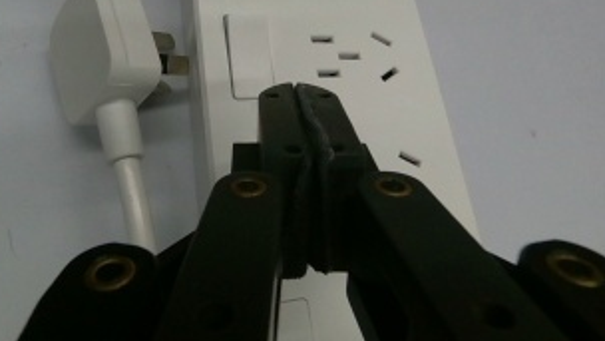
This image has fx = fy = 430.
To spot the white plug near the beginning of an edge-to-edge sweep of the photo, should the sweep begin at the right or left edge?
left
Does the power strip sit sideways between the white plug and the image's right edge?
yes
